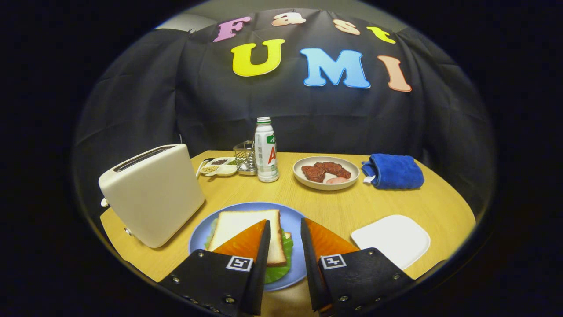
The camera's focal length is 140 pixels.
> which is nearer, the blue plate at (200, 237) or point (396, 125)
blue plate at (200, 237)
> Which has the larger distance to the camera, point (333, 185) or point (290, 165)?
point (290, 165)
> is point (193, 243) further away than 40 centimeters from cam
no
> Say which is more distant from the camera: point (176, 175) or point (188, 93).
point (188, 93)
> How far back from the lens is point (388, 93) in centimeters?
55.0
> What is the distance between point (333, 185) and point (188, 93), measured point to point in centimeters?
99.1
